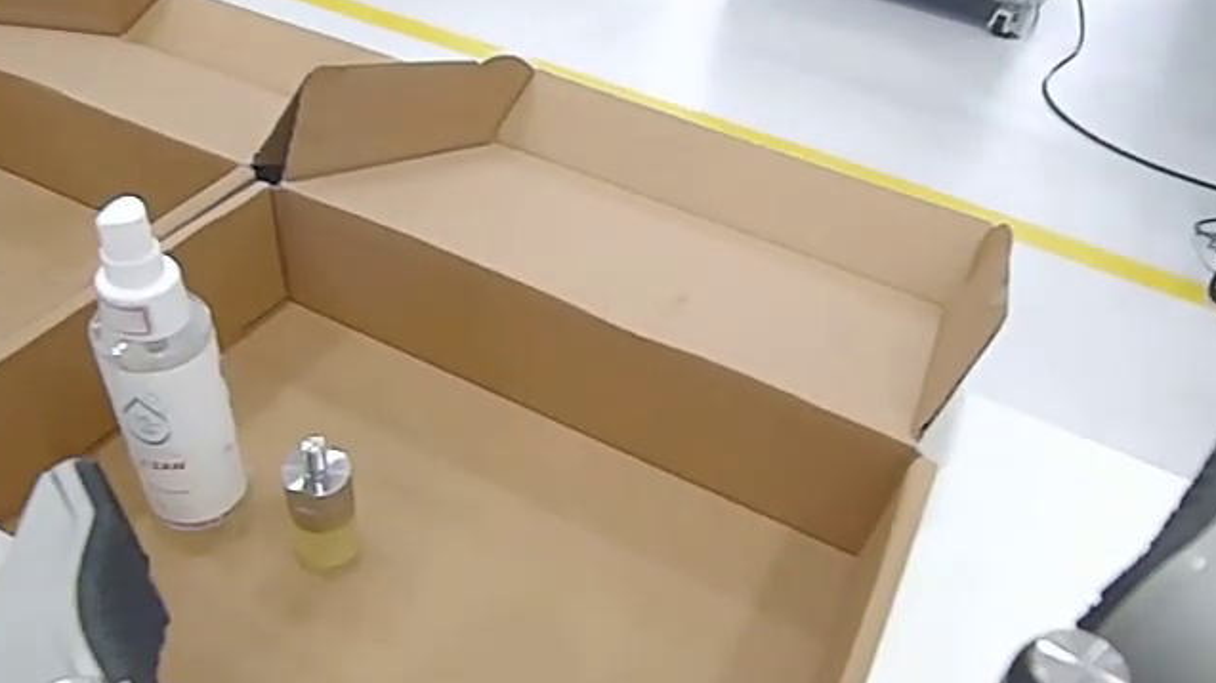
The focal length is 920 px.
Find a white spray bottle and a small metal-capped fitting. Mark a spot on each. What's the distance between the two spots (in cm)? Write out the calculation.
White spray bottle: at (165, 386), depth ≈ 31.3 cm
Small metal-capped fitting: at (317, 508), depth ≈ 33.5 cm
Difference in the image plane ≈ 6.4 cm
Depth difference = 33.5 - 31.3 = 2.2 cm
Total distance = √(difference in the image plane² + depth difference²) = √(6.4² + 2.2²) = 6.8 cm
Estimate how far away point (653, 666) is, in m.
0.346
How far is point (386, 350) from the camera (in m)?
0.452
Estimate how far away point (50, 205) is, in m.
0.503
